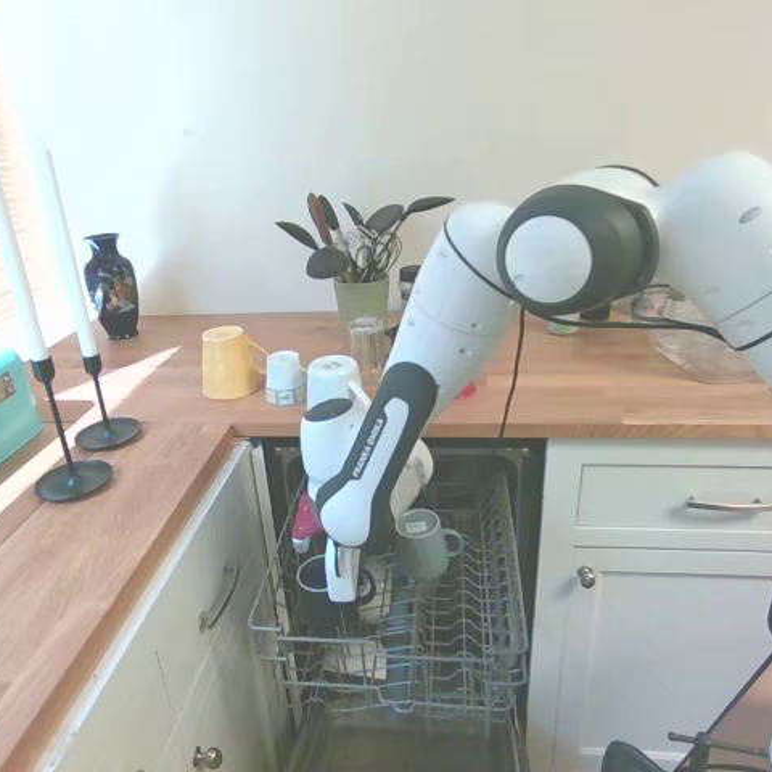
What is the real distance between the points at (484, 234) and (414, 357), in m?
0.143
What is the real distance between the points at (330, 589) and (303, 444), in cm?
19.9
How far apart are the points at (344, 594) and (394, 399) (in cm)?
32.7
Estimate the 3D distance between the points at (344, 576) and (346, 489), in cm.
17.8
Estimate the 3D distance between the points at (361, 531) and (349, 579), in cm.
14.7
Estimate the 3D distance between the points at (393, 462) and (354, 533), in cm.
10.5
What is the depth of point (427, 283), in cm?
65.8
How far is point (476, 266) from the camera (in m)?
0.613
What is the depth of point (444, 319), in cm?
64.7
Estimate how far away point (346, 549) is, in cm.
85.5
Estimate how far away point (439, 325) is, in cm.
65.1
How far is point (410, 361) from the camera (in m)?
0.664
